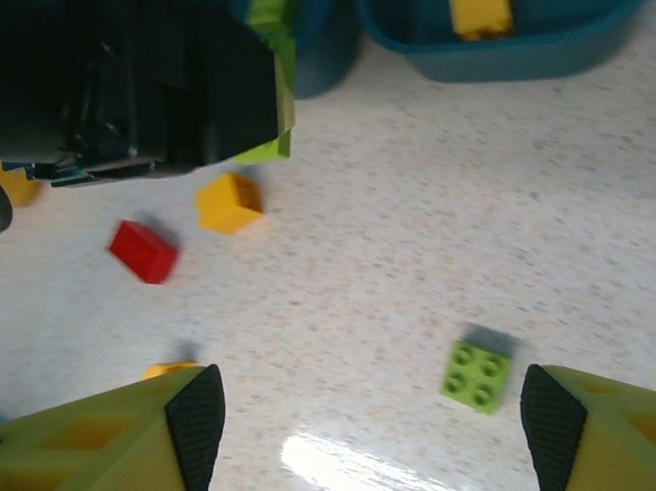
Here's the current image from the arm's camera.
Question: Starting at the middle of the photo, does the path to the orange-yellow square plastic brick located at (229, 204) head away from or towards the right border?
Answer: away from

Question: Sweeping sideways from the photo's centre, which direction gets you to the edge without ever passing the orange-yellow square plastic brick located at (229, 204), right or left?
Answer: right

